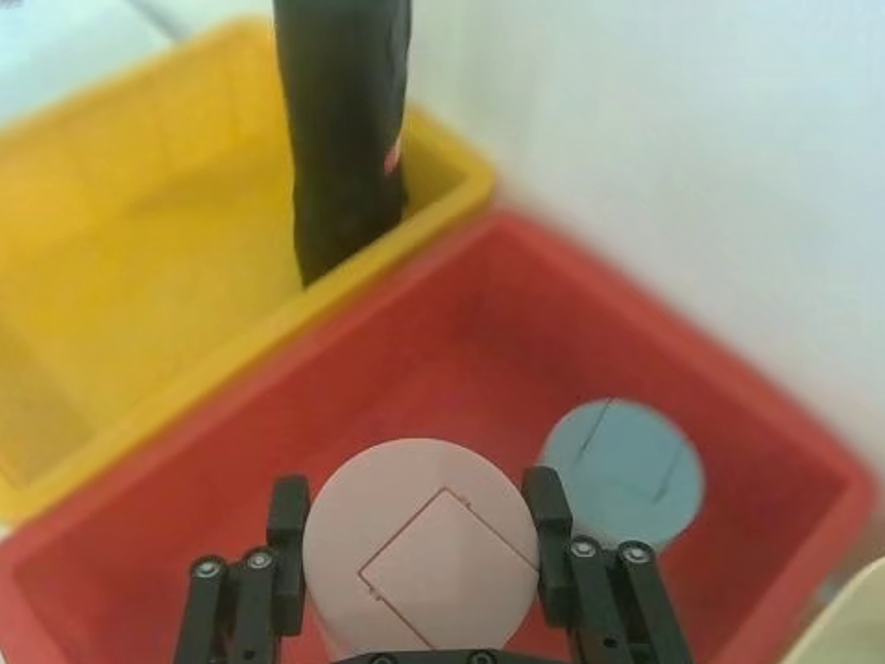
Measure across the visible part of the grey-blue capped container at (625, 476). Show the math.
Real size ≈ 4.9 cm
Edge pixels: (564, 416), (681, 533)
Size in pixels = √((681 - 564)² + (533 - 416)²) = 165 px
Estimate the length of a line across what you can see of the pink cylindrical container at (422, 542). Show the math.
Real size ≈ 5.0 cm
Edge pixels: (304, 552), (537, 538)
Size in pixels = √((537 - 304)² + (552 - 538)²) = 233 px
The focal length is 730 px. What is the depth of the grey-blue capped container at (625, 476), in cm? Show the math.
Distance = focal length · real size / size in pixels = 730 · 4.9 / 165 = 21.7 cm
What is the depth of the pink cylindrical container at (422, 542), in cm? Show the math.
Distance = focal length · real size / size in pixels = 730 · 5.0 / 233 = 15.7 cm
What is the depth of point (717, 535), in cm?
28.9
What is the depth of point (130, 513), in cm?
24.3
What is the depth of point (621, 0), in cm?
23.8
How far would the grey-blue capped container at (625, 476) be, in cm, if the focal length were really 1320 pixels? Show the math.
Distance = focal length · real size / size in pixels = 1320 · 4.9 / 165 = 39.2 cm
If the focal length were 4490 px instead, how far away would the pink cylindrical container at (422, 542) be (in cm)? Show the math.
Distance = focal length · real size / size in pixels = 4490 · 5.0 / 233 = 96.4 cm
